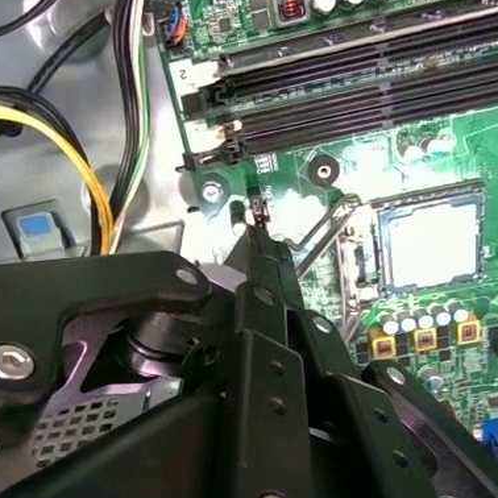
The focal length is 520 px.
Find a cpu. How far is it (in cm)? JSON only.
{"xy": [431, 240], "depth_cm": 20.6}
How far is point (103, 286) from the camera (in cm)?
9.7
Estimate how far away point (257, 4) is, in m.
0.17
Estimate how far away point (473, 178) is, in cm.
19.9
